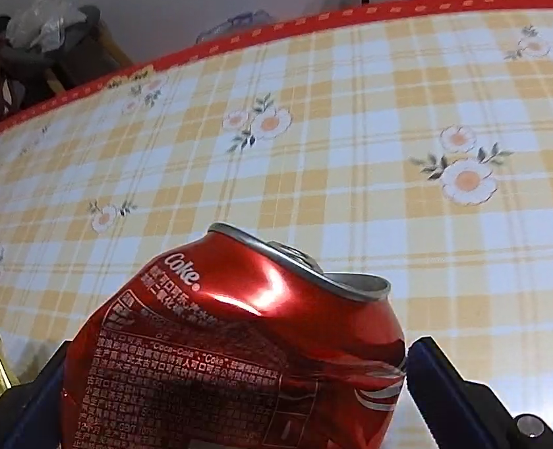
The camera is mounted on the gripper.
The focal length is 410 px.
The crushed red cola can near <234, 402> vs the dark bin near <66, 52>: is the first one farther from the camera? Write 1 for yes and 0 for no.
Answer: 0
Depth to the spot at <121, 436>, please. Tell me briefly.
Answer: Roughly 8.3cm from the viewpoint.
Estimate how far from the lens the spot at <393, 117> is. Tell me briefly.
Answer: 30.6cm.
